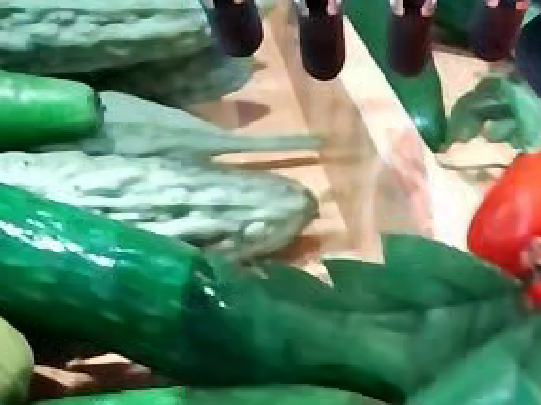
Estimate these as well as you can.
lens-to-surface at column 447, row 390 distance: 4.3 inches
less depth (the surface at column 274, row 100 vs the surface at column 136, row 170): the surface at column 136, row 170
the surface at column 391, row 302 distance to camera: 4.9 inches
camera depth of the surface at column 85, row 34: 8.2 inches
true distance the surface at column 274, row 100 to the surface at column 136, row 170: 4.9 inches
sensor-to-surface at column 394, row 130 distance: 7.5 inches
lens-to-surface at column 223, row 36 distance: 6.6 inches
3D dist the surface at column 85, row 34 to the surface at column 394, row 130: 4.3 inches
